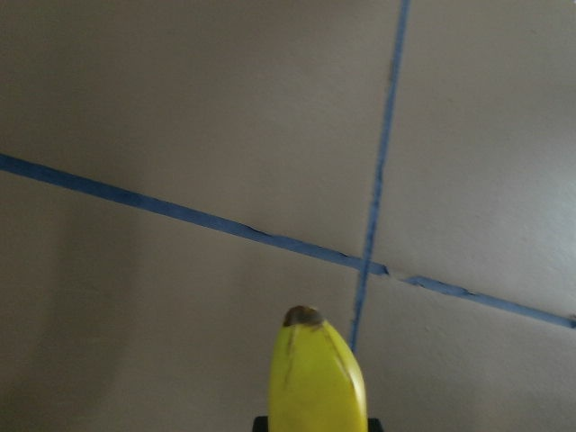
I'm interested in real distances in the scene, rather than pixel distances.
- dist the spot at (22, 41) to the spot at (265, 333): 26 centimetres.
- the spot at (40, 157) camera depth: 27 centimetres.
- which nearer the spot at (22, 41) vs the spot at (216, 52): The spot at (22, 41).
